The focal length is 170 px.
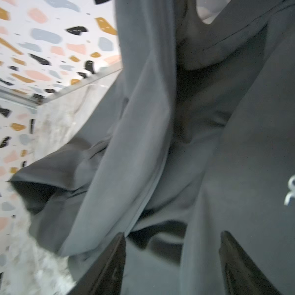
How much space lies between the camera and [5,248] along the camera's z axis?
25.62 inches

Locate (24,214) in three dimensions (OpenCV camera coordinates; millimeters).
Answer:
(-361, 187, 562)

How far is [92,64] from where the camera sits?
433 millimetres

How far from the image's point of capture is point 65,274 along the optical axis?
1.174ft

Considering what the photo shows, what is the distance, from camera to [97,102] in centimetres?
39.0

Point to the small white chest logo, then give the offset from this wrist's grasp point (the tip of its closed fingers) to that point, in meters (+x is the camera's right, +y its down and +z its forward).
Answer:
(294, 191), offset (0.104, -0.016, 0.023)

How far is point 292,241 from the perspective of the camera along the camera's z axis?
112 millimetres

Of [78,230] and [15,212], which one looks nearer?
[78,230]

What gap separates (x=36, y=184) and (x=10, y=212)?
433mm

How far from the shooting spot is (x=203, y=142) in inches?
7.27

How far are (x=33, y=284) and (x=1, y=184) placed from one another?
1.172 feet

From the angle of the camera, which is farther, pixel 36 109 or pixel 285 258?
pixel 36 109

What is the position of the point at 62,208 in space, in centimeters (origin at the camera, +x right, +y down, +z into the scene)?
(-14.6, 10.0, 32.0)

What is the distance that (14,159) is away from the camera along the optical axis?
0.673 metres

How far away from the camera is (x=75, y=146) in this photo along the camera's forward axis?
37.1 cm

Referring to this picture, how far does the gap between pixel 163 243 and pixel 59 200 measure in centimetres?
22.3

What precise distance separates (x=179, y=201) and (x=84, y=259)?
208 mm

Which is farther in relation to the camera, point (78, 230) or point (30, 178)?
point (30, 178)
